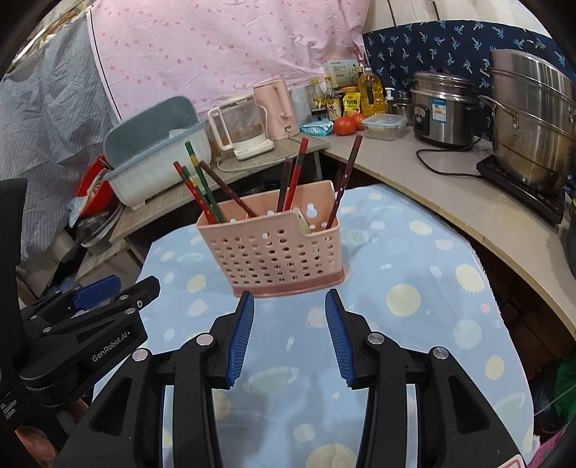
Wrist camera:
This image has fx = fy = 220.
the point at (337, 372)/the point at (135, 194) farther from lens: point at (135, 194)
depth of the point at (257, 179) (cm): 84.5
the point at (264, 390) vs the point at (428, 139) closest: point at (264, 390)
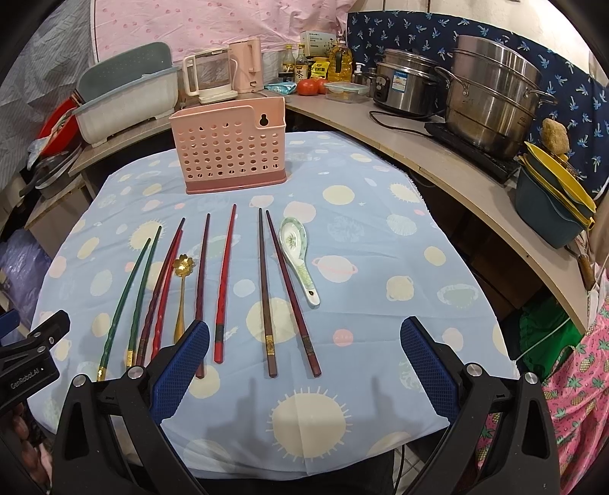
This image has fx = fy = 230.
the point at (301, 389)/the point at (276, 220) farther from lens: point at (276, 220)
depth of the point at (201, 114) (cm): 28.3
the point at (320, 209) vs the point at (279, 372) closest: point at (279, 372)
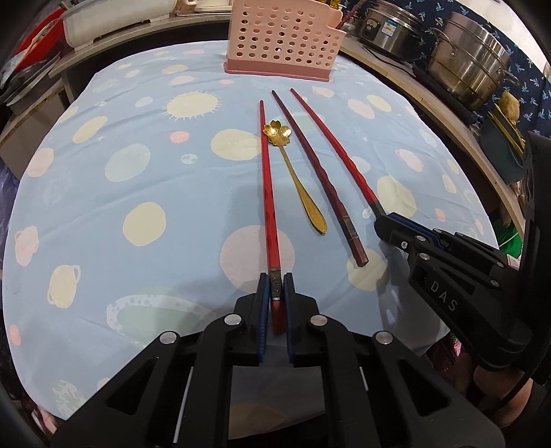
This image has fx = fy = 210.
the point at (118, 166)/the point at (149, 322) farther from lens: point at (118, 166)
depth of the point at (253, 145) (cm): 18.7
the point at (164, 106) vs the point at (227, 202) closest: point at (227, 202)
